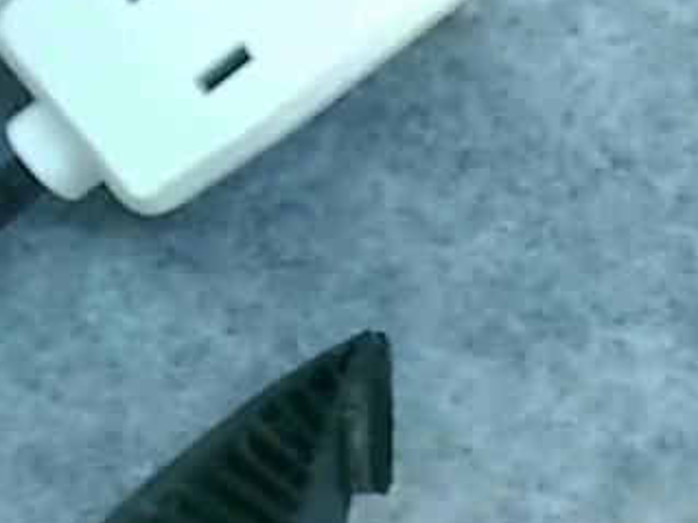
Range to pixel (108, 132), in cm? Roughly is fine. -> 11 centimetres
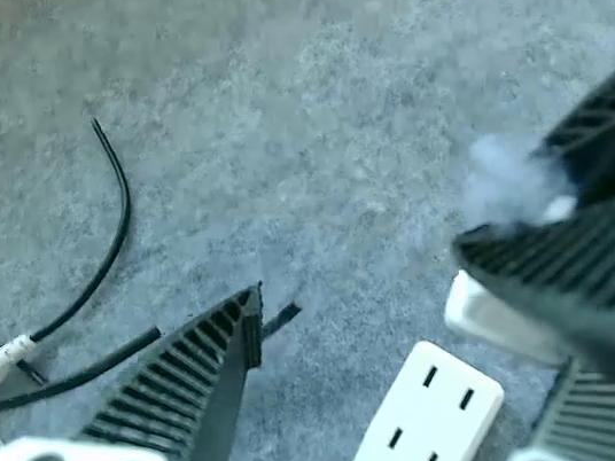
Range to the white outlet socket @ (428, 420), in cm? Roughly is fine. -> 16 centimetres
